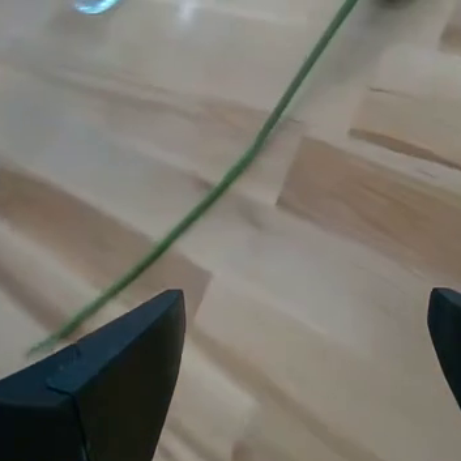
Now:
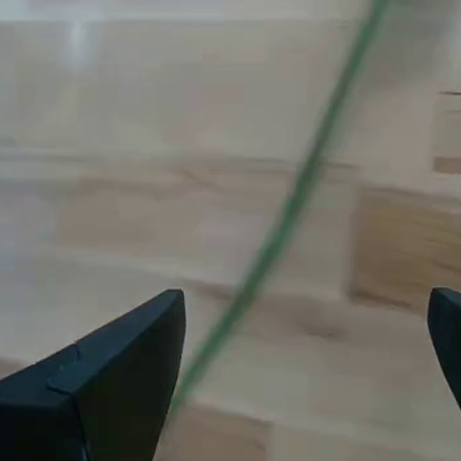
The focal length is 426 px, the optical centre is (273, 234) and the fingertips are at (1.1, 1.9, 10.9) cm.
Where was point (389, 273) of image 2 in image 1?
[304, 195]
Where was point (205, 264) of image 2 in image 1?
[201, 166]
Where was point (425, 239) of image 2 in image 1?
[331, 178]
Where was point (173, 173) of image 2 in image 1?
[201, 106]
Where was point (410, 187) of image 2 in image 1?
[333, 143]
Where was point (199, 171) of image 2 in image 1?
[216, 108]
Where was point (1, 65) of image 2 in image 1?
[139, 26]
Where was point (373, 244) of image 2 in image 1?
[301, 175]
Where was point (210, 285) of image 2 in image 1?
[201, 179]
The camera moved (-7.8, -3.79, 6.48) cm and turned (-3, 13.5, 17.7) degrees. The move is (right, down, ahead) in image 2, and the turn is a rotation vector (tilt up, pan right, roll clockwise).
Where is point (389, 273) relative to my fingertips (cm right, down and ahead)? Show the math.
In image 1: (304, 195)
Lens distortion: small
Without the rotation = (304, 195) rotated by (3, -13.5, -17.7) degrees = (187, 180)
Disparity in x = 187 - 389 = -202 px
Pixels from centre = 187 - 273 = -86 px
Depth = (focal length × move right - pixels from centre × move ahead) / disparity = (426 × (-7.8) - (-86) × 6.48) / (-202) = (-3322.8 - (-557.28)) / (-202) = -2765.52 / (-202) = 13.7 cm
Right of the camera = (x - centre x) × depth / focal length = (389 - 273) × 13.7 / 426 = 3.7 cm
Down from the camera = (y - centre y) × depth / focal length = (273 - 234) × 13.7 / 426 = 1.3 cm
From the fingertips = (right, down, depth) - fingertips = (3.7, 1.3, 13.7) - (1.1, 1.9, 10.9) = (2.6, -0.6, 2.8) cm
Between the fingers? no
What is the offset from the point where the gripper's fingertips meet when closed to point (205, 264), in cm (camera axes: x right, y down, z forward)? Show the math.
In image 1: (201, 166)
Lens distortion: small
Without the rotation = (201, 166) rotated by (3, -13.5, -17.7) degrees = (69, 181)
Disparity in x = 69 - 205 = -136 px
Pixels from centre = 69 - 273 = -204 px
Depth = (focal length × move right - pixels from centre × move ahead) / disparity = (426 × (-7.8) - (-204) × 6.48) / (-136) = (-3322.8 - (-1321.92)) / (-136) = -2000.88 / (-136) = 14.7 cm
Right of the camera = (x - centre x) × depth / focal length = (205 - 273) × 14.7 / 426 = -2.3 cm
Down from the camera = (y - centre y) × depth / focal length = (264 - 234) × 14.7 / 426 = 1.0 cm
From the fingertips = (right, down, depth) - fingertips = (-2.3, 1.0, 14.7) - (1.1, 1.9, 10.9) = (-3.4, -0.9, 3.8) cm
Between the fingers? no
